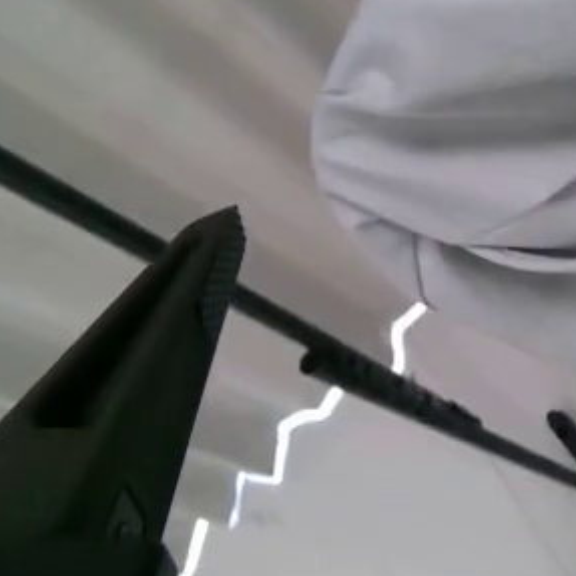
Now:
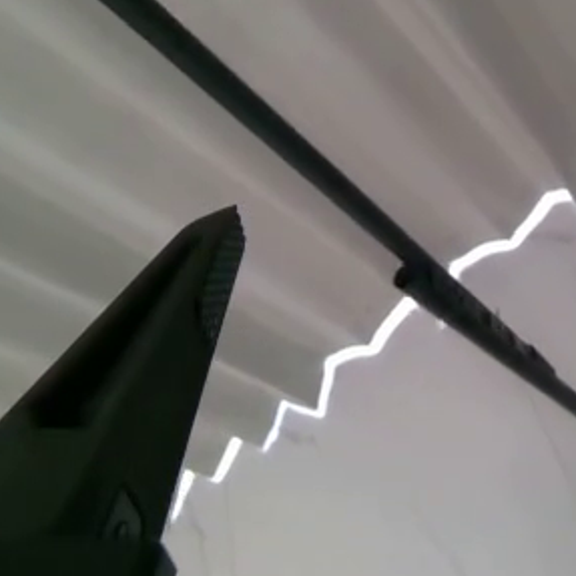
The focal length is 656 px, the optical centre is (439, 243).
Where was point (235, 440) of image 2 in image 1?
[202, 522]
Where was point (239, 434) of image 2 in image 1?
[205, 515]
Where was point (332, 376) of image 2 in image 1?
[286, 440]
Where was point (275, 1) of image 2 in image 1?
[180, 95]
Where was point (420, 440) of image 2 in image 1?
[381, 497]
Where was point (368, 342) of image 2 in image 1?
[317, 406]
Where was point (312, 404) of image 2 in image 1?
[268, 472]
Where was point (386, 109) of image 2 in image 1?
[304, 181]
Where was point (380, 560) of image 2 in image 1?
out of view
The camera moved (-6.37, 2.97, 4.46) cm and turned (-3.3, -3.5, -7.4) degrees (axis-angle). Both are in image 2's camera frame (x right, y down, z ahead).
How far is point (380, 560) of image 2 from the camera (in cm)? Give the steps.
Match in image 1: out of view, so can't triangulate
Estimated depth ≈ 130.8 cm
